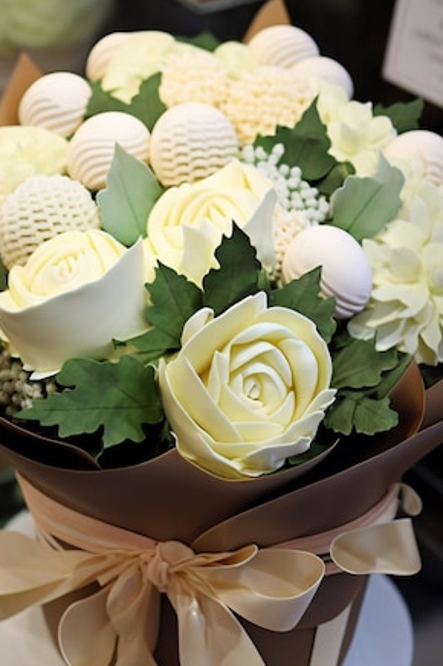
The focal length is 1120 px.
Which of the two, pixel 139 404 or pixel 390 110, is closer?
pixel 139 404

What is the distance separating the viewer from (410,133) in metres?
0.71

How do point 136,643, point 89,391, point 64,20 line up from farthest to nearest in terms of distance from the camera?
point 64,20
point 136,643
point 89,391

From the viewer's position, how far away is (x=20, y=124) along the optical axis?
750mm

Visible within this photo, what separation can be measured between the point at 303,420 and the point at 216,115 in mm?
203

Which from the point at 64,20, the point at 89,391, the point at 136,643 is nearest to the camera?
the point at 89,391

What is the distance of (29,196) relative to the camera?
61 centimetres

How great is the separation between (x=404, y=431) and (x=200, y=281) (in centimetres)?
13

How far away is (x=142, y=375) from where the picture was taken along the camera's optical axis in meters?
0.56

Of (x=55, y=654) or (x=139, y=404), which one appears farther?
(x=55, y=654)

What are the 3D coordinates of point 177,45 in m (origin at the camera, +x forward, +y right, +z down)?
(0.74, -0.03, -0.19)

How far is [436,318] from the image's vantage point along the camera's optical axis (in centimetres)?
63

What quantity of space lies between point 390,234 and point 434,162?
0.29 ft

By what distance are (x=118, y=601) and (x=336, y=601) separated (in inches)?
5.2

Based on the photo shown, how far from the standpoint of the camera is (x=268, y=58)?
0.75 metres

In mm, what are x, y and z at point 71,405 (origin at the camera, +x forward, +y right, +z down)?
(551, -75, 36)

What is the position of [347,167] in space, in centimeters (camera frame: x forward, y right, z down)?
(67, 7, -10)

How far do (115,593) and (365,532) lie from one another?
0.15 metres

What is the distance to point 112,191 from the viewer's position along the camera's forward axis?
0.62 m

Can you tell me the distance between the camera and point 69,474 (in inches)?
21.9

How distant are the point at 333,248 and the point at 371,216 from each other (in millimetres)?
55

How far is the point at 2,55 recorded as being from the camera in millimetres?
1165

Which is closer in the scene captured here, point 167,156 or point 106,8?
point 167,156
